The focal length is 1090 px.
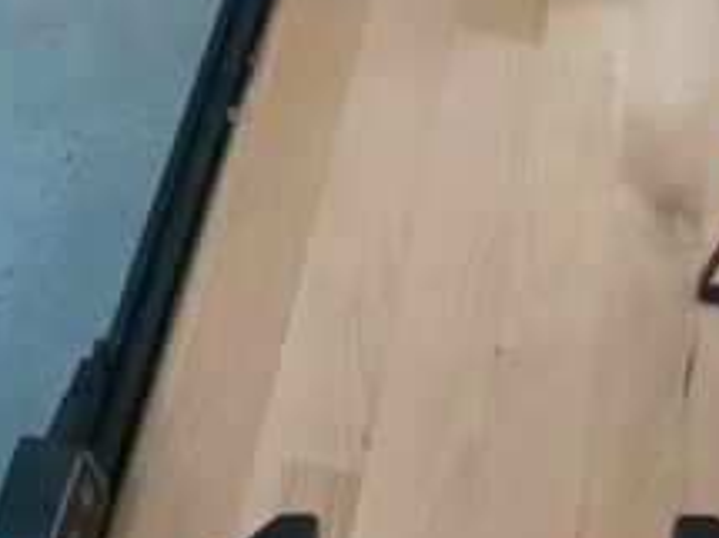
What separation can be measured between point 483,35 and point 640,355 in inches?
7.92

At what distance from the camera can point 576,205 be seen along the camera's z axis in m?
0.54

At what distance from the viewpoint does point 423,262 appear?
518 mm

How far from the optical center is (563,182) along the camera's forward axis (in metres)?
0.55

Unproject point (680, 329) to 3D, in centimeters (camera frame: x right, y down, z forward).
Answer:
(15.1, 2.9, 50.7)

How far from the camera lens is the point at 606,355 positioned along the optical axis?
0.50 m

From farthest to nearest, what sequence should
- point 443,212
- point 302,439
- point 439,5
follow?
point 439,5
point 443,212
point 302,439

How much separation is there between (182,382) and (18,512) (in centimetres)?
11.1

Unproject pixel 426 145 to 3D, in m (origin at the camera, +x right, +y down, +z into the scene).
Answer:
(0.034, -0.061, 0.555)

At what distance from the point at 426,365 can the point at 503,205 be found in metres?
0.10

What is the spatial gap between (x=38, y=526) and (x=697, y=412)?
0.942ft

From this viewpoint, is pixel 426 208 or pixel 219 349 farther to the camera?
pixel 426 208

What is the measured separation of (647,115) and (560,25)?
7.2 cm

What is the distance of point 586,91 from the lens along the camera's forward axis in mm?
579

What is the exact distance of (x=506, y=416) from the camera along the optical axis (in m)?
0.48

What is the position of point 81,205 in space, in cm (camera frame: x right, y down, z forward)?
(-37.5, -8.3, 149.4)

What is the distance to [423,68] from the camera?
22.86 inches

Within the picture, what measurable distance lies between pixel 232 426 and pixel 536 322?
0.486 ft

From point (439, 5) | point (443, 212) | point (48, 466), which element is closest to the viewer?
point (48, 466)

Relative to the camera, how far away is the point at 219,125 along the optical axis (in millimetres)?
552

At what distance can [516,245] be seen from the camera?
1.725 feet

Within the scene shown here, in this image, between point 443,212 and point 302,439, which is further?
point 443,212
